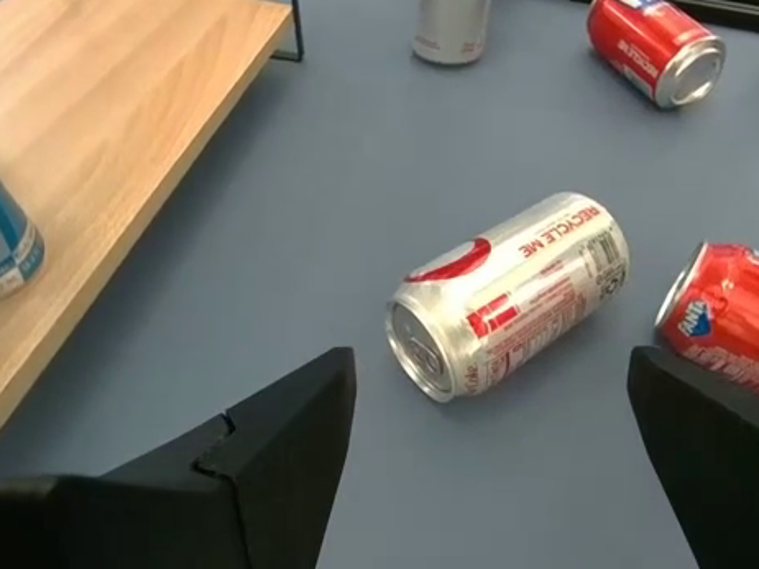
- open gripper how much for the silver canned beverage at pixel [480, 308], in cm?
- ~6.0cm.
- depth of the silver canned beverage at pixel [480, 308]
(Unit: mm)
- ~227mm.
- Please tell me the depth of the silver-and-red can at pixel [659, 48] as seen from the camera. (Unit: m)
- ~0.422m.
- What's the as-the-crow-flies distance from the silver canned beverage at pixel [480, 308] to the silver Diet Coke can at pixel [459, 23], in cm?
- ~29.9cm.
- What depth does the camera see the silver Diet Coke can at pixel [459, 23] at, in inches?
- ~16.9in.
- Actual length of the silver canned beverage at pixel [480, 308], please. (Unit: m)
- ~0.126m.
